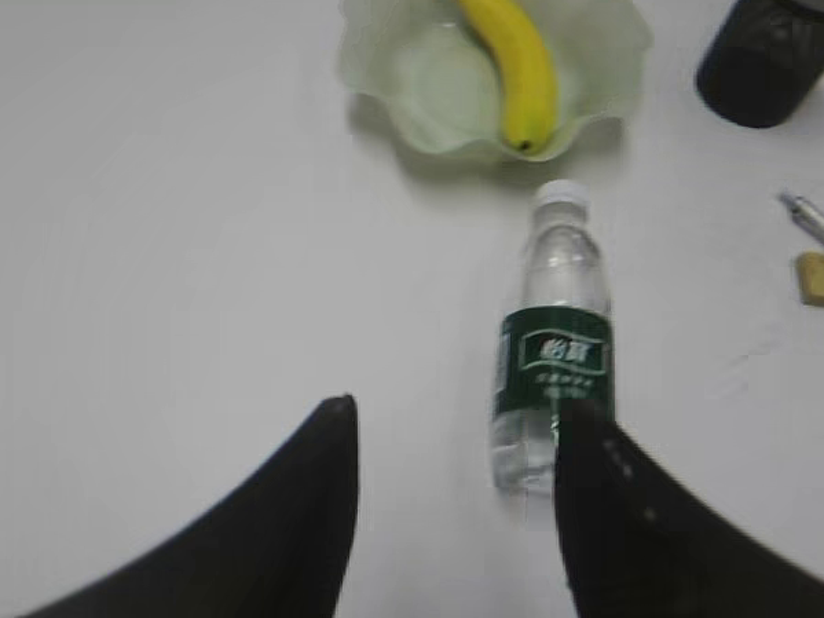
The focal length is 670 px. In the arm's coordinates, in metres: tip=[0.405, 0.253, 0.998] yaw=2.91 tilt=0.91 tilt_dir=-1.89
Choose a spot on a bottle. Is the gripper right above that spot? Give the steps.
Bottle: pixel (555, 350)
Where the gripper would land: (393, 586)
Gap right in the image ≈ 0.070 m
Gap up in the image ≈ 0.097 m
Image right, in the arm's axes = (cos(yaw), sin(yaw)) = (cos(2.91), sin(2.91)) = (-0.973, 0.230)
Image up, in the arm's axes = (-sin(yaw), cos(yaw)) = (-0.230, -0.973)
Move = gap right * image right + gap up * image up = 0.070 * (-0.973, 0.230) + 0.097 * (-0.230, -0.973) = (-0.090, -0.078) m
New position = tip + move = (0.405, 0.253) + (-0.090, -0.078) = (0.315, 0.175) m
Length of the move = sqrt((-0.090)^2 + (-0.078)^2) = 0.119 m
Lined up (within 0.02 m)? 0.119 >= 0.02, so no
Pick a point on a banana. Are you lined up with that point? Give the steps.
Banana: pixel (505, 28)
Where the gripper would land: (393, 586)
Gap right in the image ≈ 0.063 m
Gap up in the image ≈ 0.353 m
Image right, in the arm's axes = (cos(yaw), sin(yaw)) = (cos(2.91), sin(2.91)) = (-0.973, 0.230)
Image up, in the arm's axes = (-sin(yaw), cos(yaw)) = (-0.230, -0.973)
Move = gap right * image right + gap up * image up = 0.063 * (-0.973, 0.230) + 0.353 * (-0.230, -0.973) = (-0.142, -0.329) m
New position = tip + move = (0.405, 0.253) + (-0.142, -0.329) = (0.263, -0.076) m
Length of the move = sqrt((-0.142)^2 + (-0.329)^2) = 0.358 m
Lined up (within 0.02 m)? 0.358 >= 0.02, so no
